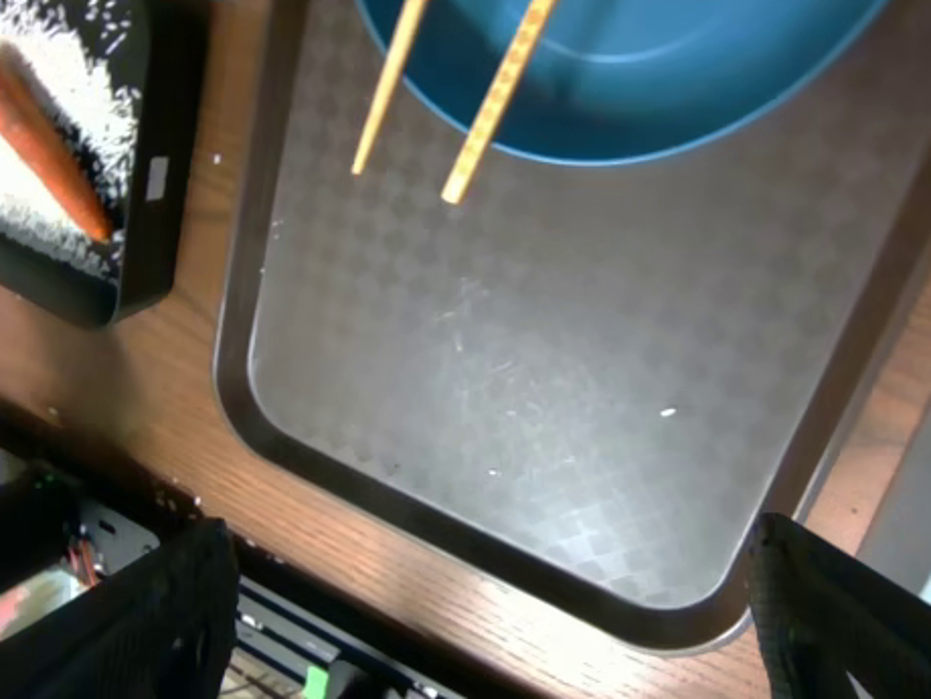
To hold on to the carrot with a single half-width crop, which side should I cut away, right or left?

right

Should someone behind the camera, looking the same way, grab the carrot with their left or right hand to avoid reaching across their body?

left

